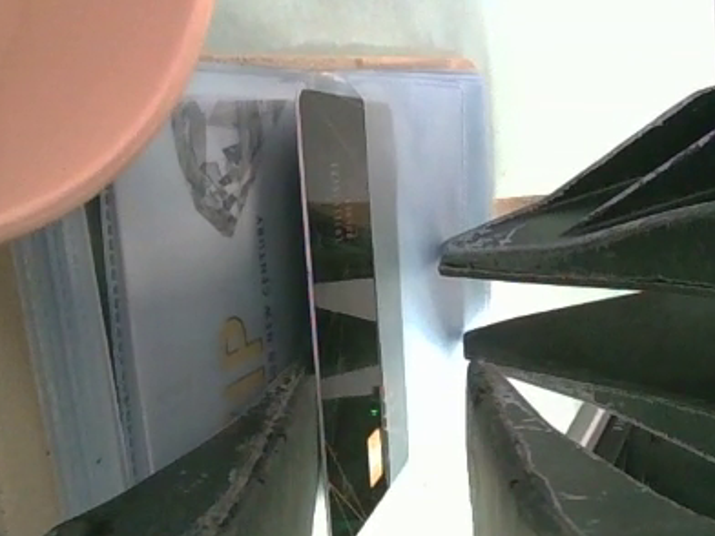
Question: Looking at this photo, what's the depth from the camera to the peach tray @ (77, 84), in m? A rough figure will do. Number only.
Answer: 0.09

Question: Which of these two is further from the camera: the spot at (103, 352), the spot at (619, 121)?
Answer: spot at (619, 121)

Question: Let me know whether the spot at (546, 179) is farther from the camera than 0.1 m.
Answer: Yes.

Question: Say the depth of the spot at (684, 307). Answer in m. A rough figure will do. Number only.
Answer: 0.19

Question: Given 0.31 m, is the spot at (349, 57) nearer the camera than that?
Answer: Yes.

